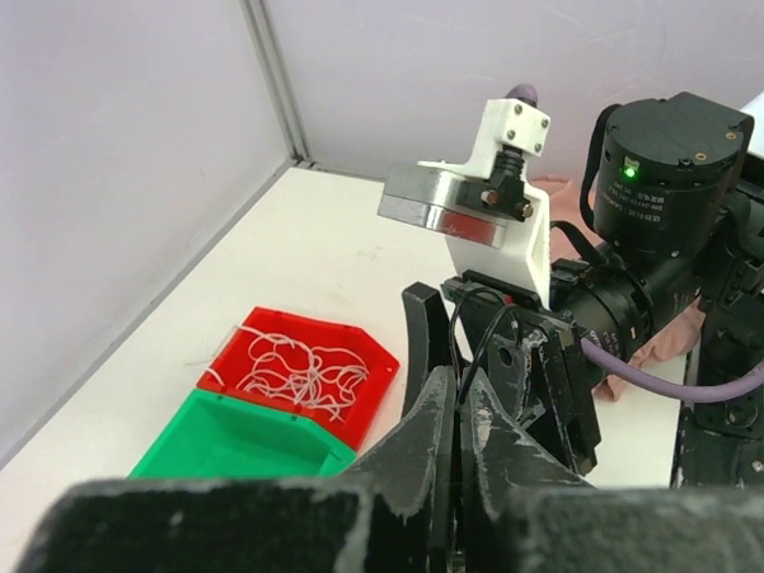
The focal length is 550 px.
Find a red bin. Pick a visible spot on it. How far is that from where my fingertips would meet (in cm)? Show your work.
Where the fingertips would meet: pixel (458, 375), depth ≈ 14.9 cm
Red bin: pixel (366, 409), depth ≈ 59.5 cm
Forward = object depth − fingertip depth = 59.5 − 14.9 = 44.6 cm
Right of the fingertips ≈ -10.6 cm
Down from the fingertips ≈ 9.3 cm
Straight-line distance = √(forward² + right² + down²) = √(44.6² + (-10.6)² + 9.3²) = 46.8 cm
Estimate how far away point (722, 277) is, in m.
0.298
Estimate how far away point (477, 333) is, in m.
0.244
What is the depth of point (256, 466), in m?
0.596
